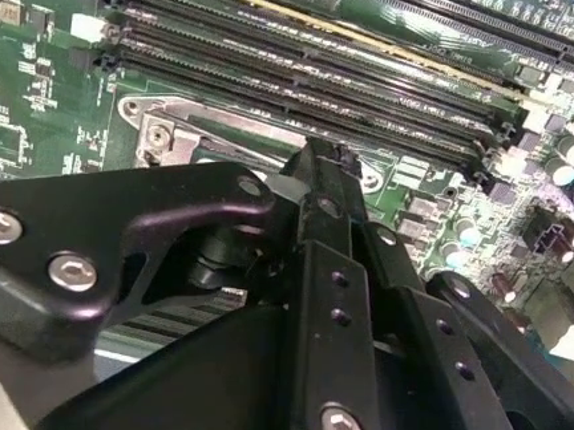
Find the distance between the spot at (549, 78) and the camera. In centimetres, please. Roughly is fine. Use a full sentence.
From where the picture was taken, the spot at (549, 78) is about 18 centimetres away.

Find the real distance, not the image one, between the spot at (456, 81) and the spot at (137, 255). In centimetres, please. Roughly is fine. Use a full sentence.
Measured in 3D, the distance from the spot at (456, 81) to the spot at (137, 255) is 13 centimetres.

Based on this photo, what's the distance between the spot at (315, 315) and the spot at (549, 78)? In centimetres, please. Roughly is fine. Use a full sentence.
The Euclidean distance from the spot at (315, 315) to the spot at (549, 78) measures 15 centimetres.

Find how much deeper the spot at (522, 137) is than the spot at (315, 315) in this image. In centimetres, please. Roughly is fine. Use a full sentence.
Along the optical axis, the spot at (522, 137) is offset behind the spot at (315, 315) by 9 centimetres.

Say the depth of the spot at (456, 81). In centimetres, please. Roughly is fine. Use a full sentence.
The picture puts the spot at (456, 81) at a depth of 18 centimetres.

From where this photo was taken, how far away is the spot at (5, 278)? In centimetres, please. Roughly is fine. Use a full sentence.
The spot at (5, 278) appears at a camera distance of 6 centimetres.

Tell me the distance from the viewpoint to the spot at (137, 255). In centimetres, please. Roughly is fine. Use a full sentence.
Seen from the camera, the spot at (137, 255) lies at a depth of 9 centimetres.

What distance separates the spot at (436, 344) from the camera? In centimetres, please. Roughly is fine. Use a full sentence.
The z-distance from the camera to the spot at (436, 344) is 9 centimetres.

